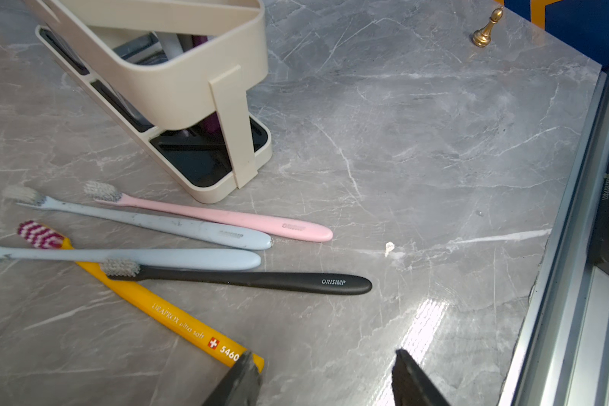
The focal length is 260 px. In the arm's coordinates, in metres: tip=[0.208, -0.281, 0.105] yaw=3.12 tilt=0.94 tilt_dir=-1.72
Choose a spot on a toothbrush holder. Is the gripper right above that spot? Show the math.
Toothbrush holder: at (190, 87)
Going straight down, the gripper lands at: (304, 359)
Error right in the image ~ -0.068 m
Error up in the image ~ 0.113 m
Image right, in the arm's axes = (cos(yaw), sin(yaw)) = (cos(3.12), sin(3.12)) = (-1.000, 0.022)
Image up, in the arm's axes = (-sin(yaw), cos(yaw)) = (-0.022, -1.000)
Move = error right * image right + error up * image up = -0.068 * (-1.000, 0.022) + 0.113 * (-0.022, -1.000) = (0.066, -0.114) m
Goal = tip + move = (0.208, -0.281) + (0.066, -0.114) = (0.274, -0.395) m
Distance to move = sqrt(0.066**2 + (-0.114)**2) = 0.132 m
Lined up (within 0.02 m)? 0.132 >= 0.02, so no
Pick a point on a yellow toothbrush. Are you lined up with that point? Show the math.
Yellow toothbrush: at (167, 312)
Going straight down, the gripper lands at: (304, 359)
Error right in the image ~ -0.092 m
Error up in the image ~ 0.026 m
Image right, in the arm's axes = (cos(yaw), sin(yaw)) = (cos(3.12), sin(3.12)) = (-1.000, 0.022)
Image up, in the arm's axes = (-sin(yaw), cos(yaw)) = (-0.022, -1.000)
Move = error right * image right + error up * image up = -0.092 * (-1.000, 0.022) + 0.026 * (-0.022, -1.000) = (0.091, -0.028) m
Goal = tip + move = (0.208, -0.281) + (0.091, -0.028) = (0.299, -0.309) m
Distance to move = sqrt(0.091**2 + (-0.028)**2) = 0.095 m
Lined up (within 0.02 m)? 0.095 >= 0.02, so no
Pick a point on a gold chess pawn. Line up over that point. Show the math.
Gold chess pawn: at (486, 29)
Going straight down, the gripper lands at: (304, 359)
Error right in the image ~ 0.235 m
Error up in the image ~ 0.374 m
Image right, in the arm's axes = (cos(yaw), sin(yaw)) = (cos(3.12), sin(3.12)) = (-1.000, 0.022)
Image up, in the arm's axes = (-sin(yaw), cos(yaw)) = (-0.022, -1.000)
Move = error right * image right + error up * image up = 0.235 * (-1.000, 0.022) + 0.374 * (-0.022, -1.000) = (-0.243, -0.369) m
Goal = tip + move = (0.208, -0.281) + (-0.243, -0.369) = (-0.035, -0.650) m
Distance to move = sqrt((-0.243)**2 + (-0.369)**2) = 0.442 m
Already lined up (within 0.02 m)? 0.442 >= 0.02, so no
